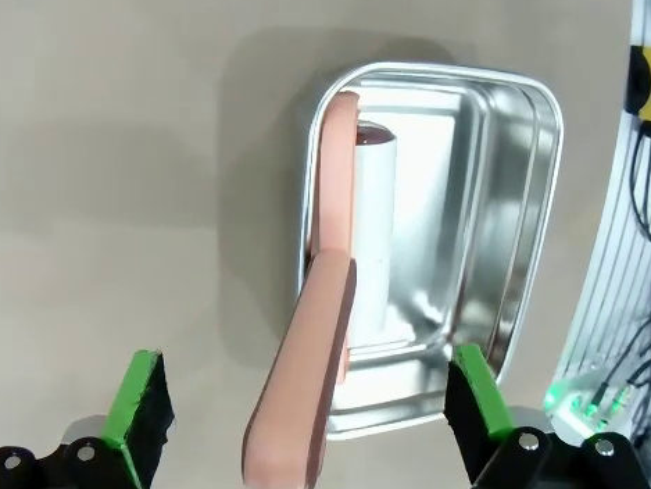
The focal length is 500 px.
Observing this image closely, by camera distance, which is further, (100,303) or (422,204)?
(422,204)

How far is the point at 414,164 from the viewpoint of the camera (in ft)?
0.876

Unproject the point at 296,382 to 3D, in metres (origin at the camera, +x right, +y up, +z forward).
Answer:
(-0.009, -0.042, 0.151)

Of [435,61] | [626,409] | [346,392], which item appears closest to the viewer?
[435,61]

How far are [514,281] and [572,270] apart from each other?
114mm

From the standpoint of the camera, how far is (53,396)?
0.254 meters

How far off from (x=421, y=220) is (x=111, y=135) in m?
0.171

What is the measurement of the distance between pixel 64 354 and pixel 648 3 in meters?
0.653

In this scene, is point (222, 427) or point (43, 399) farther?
point (222, 427)

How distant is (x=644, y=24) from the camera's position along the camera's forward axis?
1.511 feet

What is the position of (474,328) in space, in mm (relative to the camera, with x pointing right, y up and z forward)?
(90, -51, 295)

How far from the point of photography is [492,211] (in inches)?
10.74

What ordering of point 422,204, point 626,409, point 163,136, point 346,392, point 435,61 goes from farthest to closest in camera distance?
1. point 626,409
2. point 346,392
3. point 422,204
4. point 435,61
5. point 163,136

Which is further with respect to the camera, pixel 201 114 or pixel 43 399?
pixel 43 399

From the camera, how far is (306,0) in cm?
21.7

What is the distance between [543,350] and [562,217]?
0.113 metres

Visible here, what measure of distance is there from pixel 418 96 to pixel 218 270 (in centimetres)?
13.6

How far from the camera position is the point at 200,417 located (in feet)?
0.949

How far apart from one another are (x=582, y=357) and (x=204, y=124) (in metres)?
0.622

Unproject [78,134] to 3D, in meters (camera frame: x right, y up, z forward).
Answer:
(-0.113, 0.050, 0.207)

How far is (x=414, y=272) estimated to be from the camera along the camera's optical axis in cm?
29.4

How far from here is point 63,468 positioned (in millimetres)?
91

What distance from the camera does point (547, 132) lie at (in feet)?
0.737
